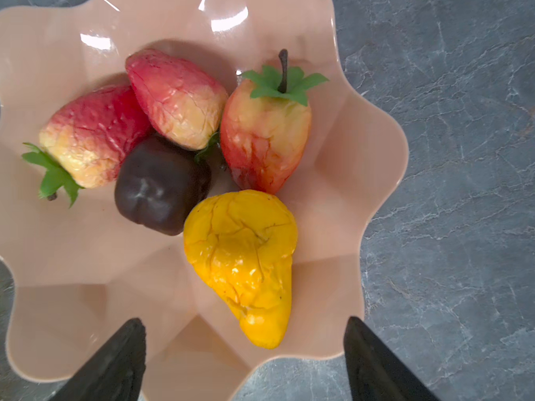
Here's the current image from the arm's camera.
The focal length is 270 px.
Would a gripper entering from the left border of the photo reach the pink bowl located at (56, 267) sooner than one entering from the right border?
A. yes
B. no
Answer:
A
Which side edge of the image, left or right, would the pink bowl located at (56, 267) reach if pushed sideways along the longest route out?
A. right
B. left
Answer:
A
